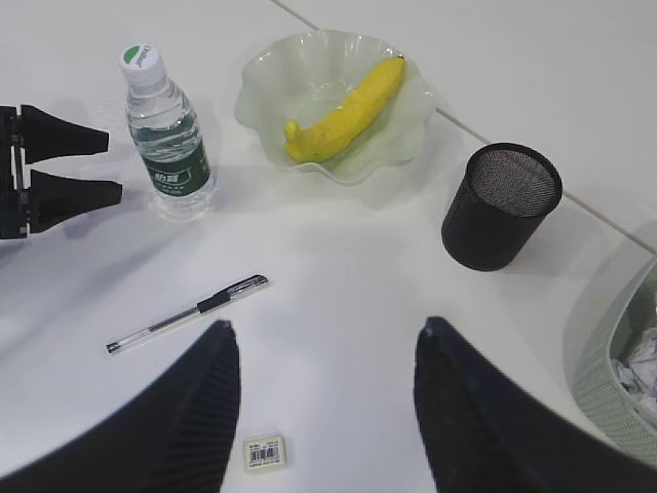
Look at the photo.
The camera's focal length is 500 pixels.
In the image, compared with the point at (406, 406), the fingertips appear higher.
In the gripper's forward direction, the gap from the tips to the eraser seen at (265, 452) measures 19.5cm.
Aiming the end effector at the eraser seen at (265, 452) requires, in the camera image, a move down.
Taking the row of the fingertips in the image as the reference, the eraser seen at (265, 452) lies below it.
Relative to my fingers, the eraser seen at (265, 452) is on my left.
